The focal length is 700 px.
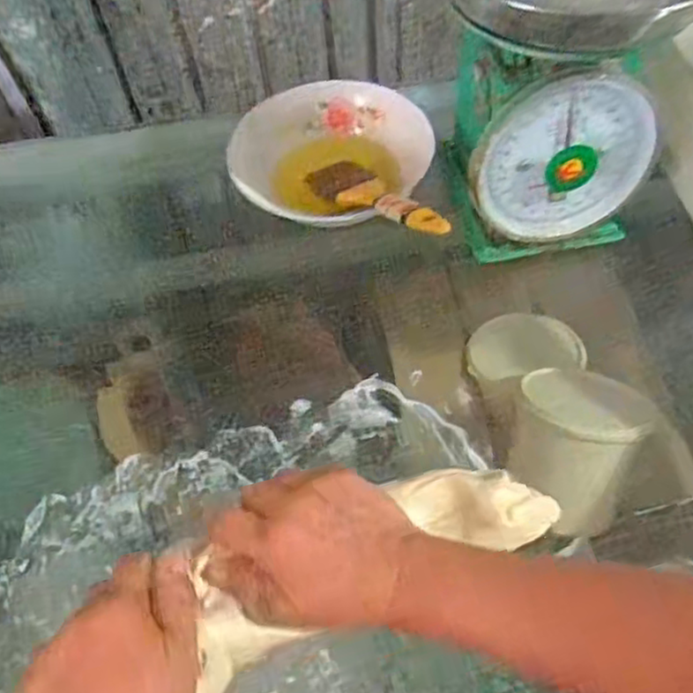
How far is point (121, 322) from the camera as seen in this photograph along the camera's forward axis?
106.3cm

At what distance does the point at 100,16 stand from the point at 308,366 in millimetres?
577

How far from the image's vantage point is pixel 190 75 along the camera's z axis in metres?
0.896

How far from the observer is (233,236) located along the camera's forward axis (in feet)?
3.529

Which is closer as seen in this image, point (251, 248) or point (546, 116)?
point (546, 116)

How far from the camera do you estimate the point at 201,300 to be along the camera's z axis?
109.1 cm

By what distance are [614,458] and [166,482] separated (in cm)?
65.3

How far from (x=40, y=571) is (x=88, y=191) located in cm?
67.8

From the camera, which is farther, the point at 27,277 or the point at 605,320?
the point at 605,320

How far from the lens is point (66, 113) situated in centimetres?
82.9

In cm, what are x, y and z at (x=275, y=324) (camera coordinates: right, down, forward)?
(-11.5, -3.6, 112.5)

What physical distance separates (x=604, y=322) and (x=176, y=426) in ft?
2.390

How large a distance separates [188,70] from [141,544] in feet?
2.142

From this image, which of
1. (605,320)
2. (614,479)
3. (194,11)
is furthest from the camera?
(605,320)

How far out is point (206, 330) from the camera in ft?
3.621

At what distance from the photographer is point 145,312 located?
3.510 feet

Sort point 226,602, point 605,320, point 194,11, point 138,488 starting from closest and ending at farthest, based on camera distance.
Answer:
1. point 226,602
2. point 138,488
3. point 194,11
4. point 605,320

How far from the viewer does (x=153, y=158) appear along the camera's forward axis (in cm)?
98.9

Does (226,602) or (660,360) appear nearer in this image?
(226,602)

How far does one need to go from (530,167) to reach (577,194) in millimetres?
51

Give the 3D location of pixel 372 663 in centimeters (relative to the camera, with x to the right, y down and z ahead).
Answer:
(1.5, 18.6, 40.8)

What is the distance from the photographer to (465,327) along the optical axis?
3.858 feet

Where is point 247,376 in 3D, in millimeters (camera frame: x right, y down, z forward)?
(-160, 49, 1126)
